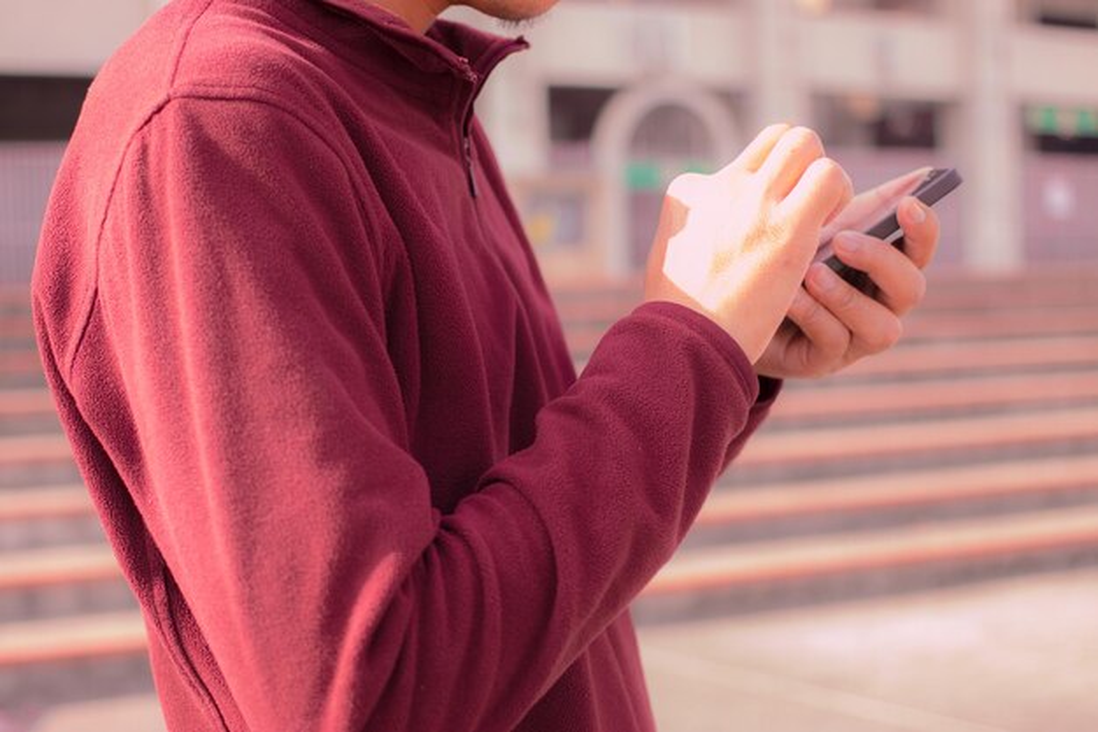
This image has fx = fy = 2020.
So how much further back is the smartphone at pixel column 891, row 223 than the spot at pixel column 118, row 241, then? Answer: 231 millimeters
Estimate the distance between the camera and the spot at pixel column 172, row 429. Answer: 955 millimeters
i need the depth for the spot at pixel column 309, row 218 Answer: 957 millimeters
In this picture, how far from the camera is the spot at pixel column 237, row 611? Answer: 941 millimeters
